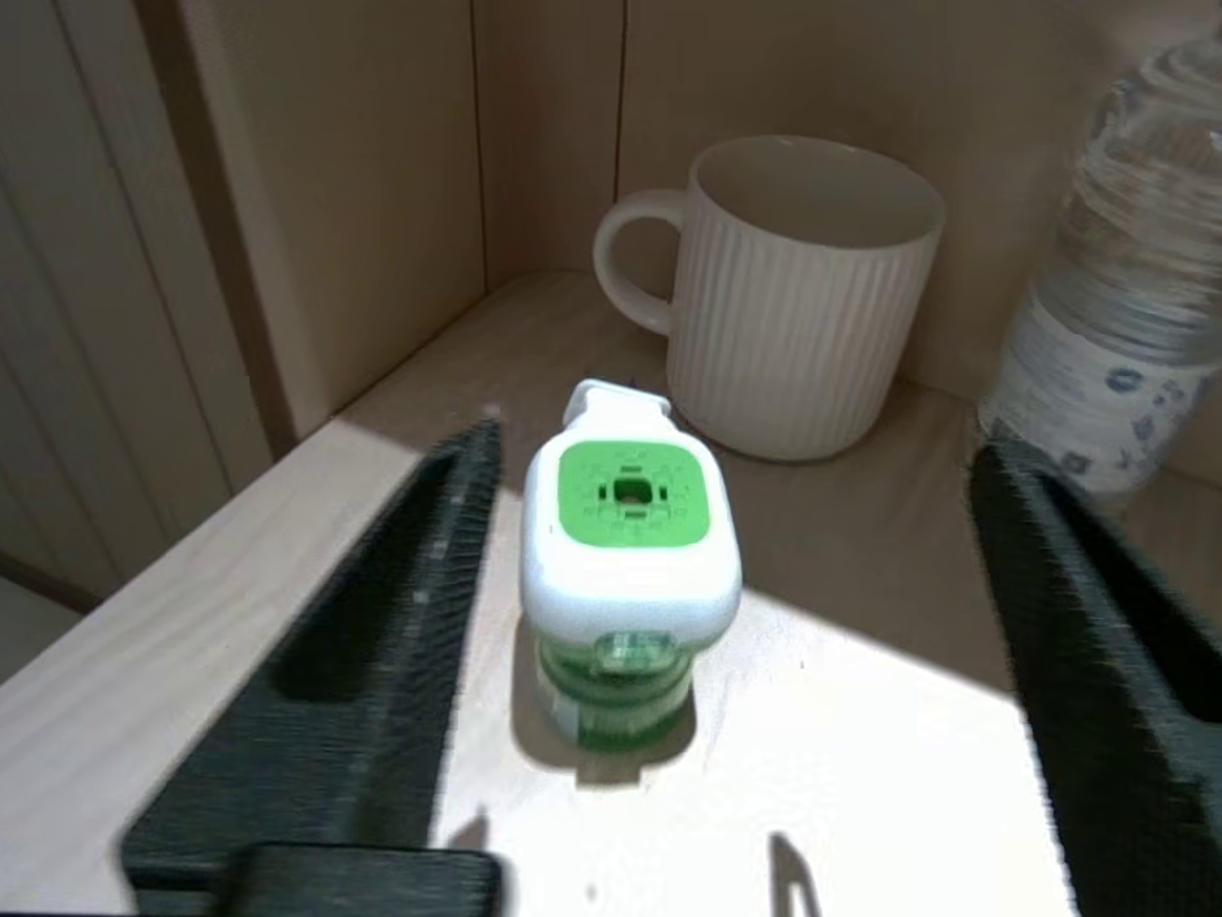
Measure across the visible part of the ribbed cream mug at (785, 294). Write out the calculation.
Real size ≈ 12.5 cm
Endpoints: (596, 231), (906, 335)
Apparent size = √((906 − 596)² + (335 − 231)²) = 327 px
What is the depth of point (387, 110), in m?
0.294
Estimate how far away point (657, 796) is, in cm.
23.1
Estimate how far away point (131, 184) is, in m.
0.602
